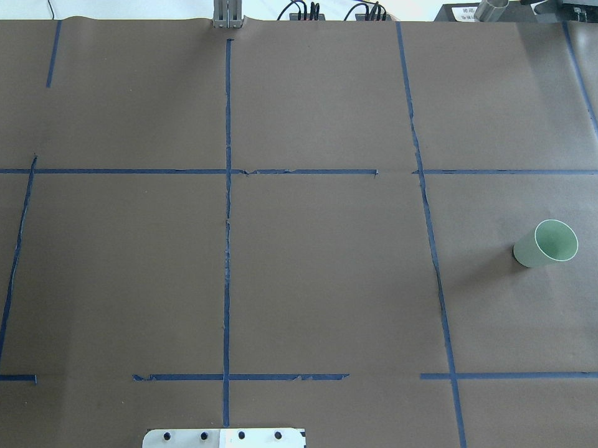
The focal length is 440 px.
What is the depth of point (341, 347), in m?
0.777
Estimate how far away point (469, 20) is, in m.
1.051
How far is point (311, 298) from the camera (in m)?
0.804
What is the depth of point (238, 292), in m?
0.811
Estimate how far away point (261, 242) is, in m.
0.847
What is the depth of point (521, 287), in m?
0.818
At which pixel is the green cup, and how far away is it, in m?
(552, 239), 0.806 m
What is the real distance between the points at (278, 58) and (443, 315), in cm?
65.0
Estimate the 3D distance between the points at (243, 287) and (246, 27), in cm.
62.1
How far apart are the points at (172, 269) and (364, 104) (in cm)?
55.1
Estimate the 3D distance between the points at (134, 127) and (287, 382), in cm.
60.1
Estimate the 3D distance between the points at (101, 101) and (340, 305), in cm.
66.1
